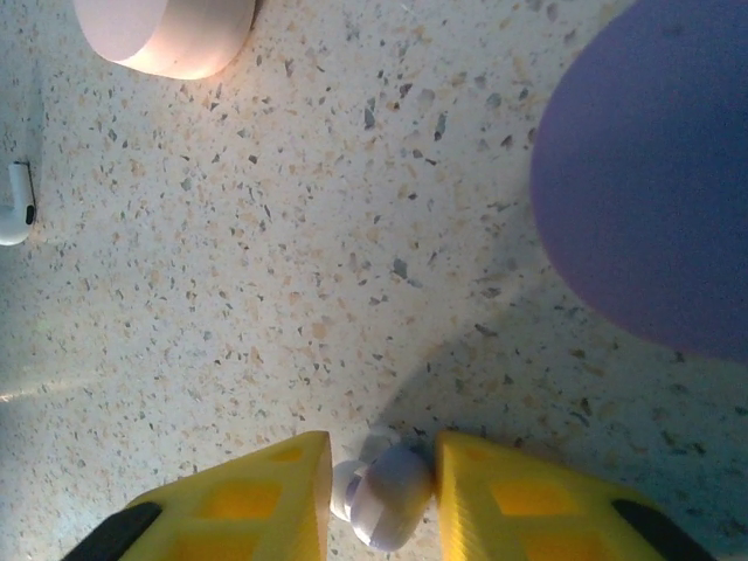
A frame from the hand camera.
Input: If this photo were flipped left-to-right, on which side would the white stemmed earbud at pixel (14,205) appear, left or right?
Output: Right.
Input: Assuming the white stemmed earbud at pixel (14,205) and the tiny lavender plastic earbud at pixel (392,497) were identical in real size, which would cover fewer pixels, the white stemmed earbud at pixel (14,205) or the tiny lavender plastic earbud at pixel (392,497)?
Output: The white stemmed earbud.
Input: Which direction, right or left, should a viewer glance to move from the tiny lavender plastic earbud at pixel (392,497) over to the white stemmed earbud at pixel (14,205) in this picture?
Output: Left.
